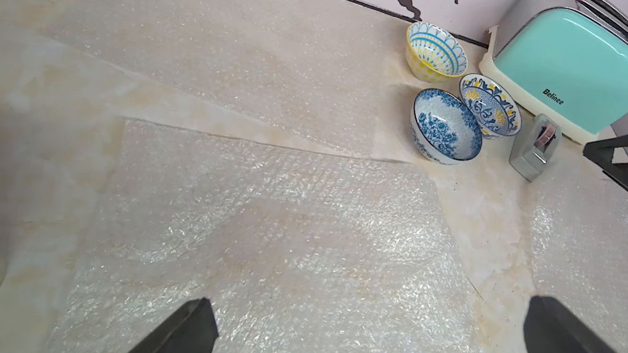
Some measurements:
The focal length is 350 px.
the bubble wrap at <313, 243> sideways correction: 5.5 cm to the left
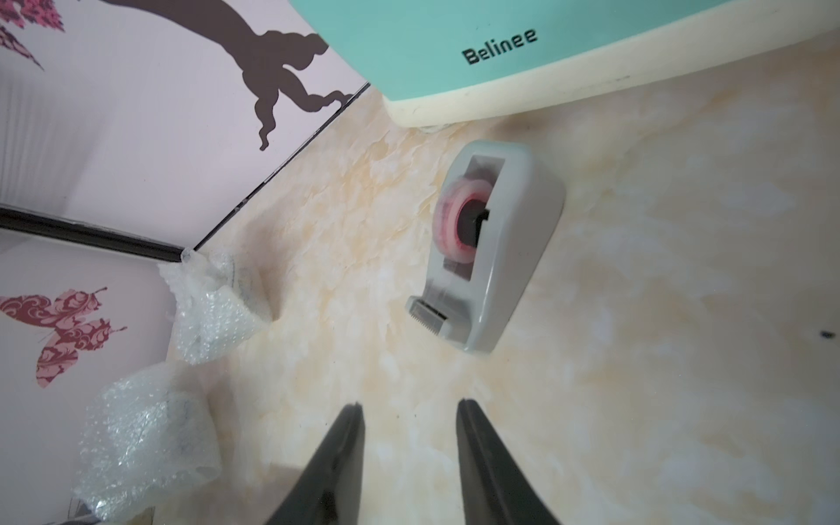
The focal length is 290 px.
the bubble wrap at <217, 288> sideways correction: 21.6 cm to the left
